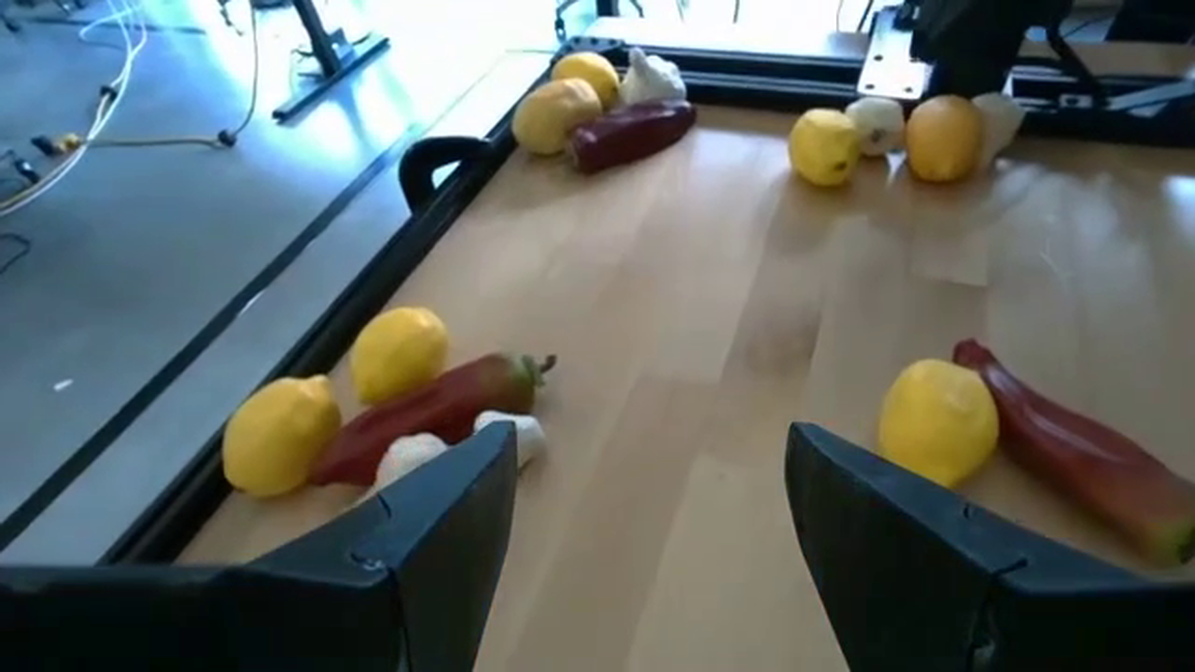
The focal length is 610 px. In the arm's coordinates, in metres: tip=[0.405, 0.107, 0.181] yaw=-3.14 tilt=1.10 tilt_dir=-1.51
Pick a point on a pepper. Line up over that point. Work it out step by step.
Pepper: pixel (1068, 448)
Going straight down, the gripper lands: below the image
Error right in the image ≈ 0.183 m
Error up in the image ≈ 0.091 m
Image right, in the arm's axes = (cos(yaw), sin(yaw)) = (cos(-3.14), sin(-3.14)) = (-1.000, -0.002)
Image up, in the arm's axes = (-sin(yaw), cos(yaw)) = (0.002, -1.000)
Move = error right · image right + error up · image up = 0.183 · (-1.000, -0.002) + 0.091 · (0.002, -1.000) = (-0.183, -0.091) m
New position = tip + move = (0.405, 0.107) + (-0.183, -0.091) = (0.222, 0.016) m
Distance to move = √((-0.183)² + (-0.091)²) = 0.204 m
Lined up before moving (within 0.02 m)? 0.204 ≥ 0.02, so no
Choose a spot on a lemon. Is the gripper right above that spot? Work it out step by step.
Lemon: pixel (940, 426)
Going straight down, the gripper lands: below the image
Error right in the image ≈ 0.126 m
Error up in the image ≈ 0.099 m
Image right, in the arm's axes = (cos(yaw), sin(yaw)) = (cos(-3.14), sin(-3.14)) = (-1.000, -0.002)
Image up, in the arm's axes = (-sin(yaw), cos(yaw)) = (0.002, -1.000)
Move = error right · image right + error up · image up = 0.126 · (-1.000, -0.002) + 0.099 · (0.002, -1.000) = (-0.126, -0.099) m
New position = tip + move = (0.405, 0.107) + (-0.126, -0.099) = (0.279, 0.008) m
Distance to move = √((-0.126)² + (-0.099)²) = 0.160 m
Lined up (within 0.02 m)? 0.160 ≥ 0.02, so no
